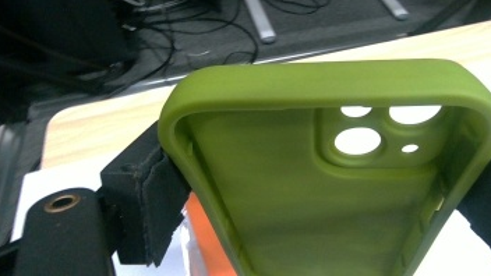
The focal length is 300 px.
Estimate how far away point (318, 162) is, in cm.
8.3
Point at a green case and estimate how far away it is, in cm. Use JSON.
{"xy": [318, 209], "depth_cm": 9.6}
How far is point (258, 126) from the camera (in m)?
0.07
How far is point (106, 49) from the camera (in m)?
1.19
